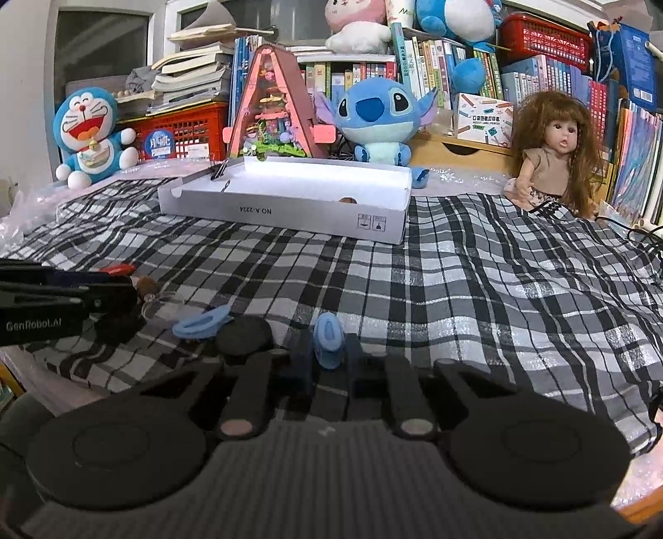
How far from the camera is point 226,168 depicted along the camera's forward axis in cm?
47.3

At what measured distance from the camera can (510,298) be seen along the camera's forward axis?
0.212 metres

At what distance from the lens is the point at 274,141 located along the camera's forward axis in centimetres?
52.3

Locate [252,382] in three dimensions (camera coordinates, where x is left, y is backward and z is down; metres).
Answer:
(0.020, -0.075, 0.031)

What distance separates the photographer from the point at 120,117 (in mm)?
595

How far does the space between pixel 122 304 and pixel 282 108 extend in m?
0.440

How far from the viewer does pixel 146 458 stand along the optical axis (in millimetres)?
41

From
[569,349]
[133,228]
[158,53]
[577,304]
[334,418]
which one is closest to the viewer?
[334,418]

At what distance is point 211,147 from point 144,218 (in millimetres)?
358

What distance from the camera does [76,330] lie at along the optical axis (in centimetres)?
12.1

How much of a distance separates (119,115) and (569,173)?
1005 millimetres

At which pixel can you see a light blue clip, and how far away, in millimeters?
[328, 339], 132 millimeters

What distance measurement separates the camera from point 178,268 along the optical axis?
0.240 metres

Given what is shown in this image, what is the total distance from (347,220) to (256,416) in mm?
243

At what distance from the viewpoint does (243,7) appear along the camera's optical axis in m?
0.697

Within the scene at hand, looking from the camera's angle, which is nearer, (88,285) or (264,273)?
(88,285)

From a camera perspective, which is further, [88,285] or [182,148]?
[182,148]

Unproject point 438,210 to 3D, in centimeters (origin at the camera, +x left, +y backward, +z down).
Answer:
(-13.9, -36.9, -6.8)
